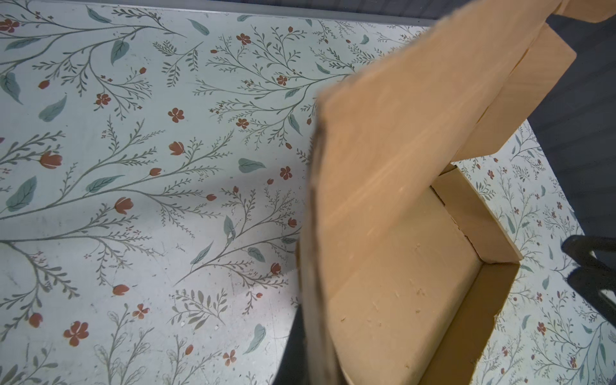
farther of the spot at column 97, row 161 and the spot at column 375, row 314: the spot at column 375, row 314
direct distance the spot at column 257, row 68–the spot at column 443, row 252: 36.6 cm
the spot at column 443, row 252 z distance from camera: 31.8 cm
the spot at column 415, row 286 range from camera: 28.9 cm
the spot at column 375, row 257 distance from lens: 28.4 cm
